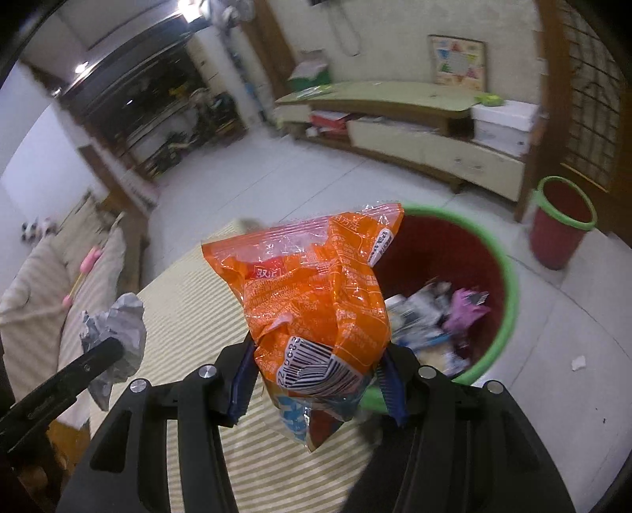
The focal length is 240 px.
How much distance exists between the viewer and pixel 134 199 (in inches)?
78.82

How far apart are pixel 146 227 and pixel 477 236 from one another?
249.7 cm

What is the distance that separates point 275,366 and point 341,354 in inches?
1.01

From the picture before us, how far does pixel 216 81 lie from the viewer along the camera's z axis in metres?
2.245

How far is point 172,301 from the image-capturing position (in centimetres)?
39.9

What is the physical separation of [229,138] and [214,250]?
127.16 inches

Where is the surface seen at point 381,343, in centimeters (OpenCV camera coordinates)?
(2.5, 3.0, 8.9)

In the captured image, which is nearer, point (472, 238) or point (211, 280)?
point (472, 238)

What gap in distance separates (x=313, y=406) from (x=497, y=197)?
3.843ft

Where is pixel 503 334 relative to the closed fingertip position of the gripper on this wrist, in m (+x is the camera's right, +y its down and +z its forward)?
(0.170, 0.027, 0.039)

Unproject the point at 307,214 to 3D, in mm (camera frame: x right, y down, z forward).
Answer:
(-49, -252, 1189)

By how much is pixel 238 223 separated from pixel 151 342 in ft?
0.979

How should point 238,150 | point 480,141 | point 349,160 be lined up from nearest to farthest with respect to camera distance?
point 480,141 → point 349,160 → point 238,150

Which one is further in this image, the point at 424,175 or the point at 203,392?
the point at 424,175

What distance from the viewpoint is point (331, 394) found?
89 millimetres

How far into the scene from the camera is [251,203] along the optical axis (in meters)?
1.463

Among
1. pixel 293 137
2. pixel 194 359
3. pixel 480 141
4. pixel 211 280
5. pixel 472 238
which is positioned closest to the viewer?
pixel 472 238

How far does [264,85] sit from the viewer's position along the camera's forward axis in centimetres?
221.5

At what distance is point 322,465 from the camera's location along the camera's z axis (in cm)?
17.5

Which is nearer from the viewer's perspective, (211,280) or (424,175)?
(211,280)

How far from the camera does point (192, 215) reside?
1723 millimetres

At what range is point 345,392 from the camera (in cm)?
9.1

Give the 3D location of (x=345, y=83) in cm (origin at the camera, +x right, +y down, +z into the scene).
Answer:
(19.6, -127.0, 133.4)

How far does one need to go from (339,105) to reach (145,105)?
13.091ft

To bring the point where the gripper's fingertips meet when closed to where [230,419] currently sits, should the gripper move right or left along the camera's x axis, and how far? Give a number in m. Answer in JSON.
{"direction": "left", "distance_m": 0.028}

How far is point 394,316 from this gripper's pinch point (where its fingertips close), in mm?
208

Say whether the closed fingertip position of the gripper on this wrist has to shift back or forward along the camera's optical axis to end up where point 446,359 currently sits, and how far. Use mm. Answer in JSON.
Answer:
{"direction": "forward", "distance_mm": 122}
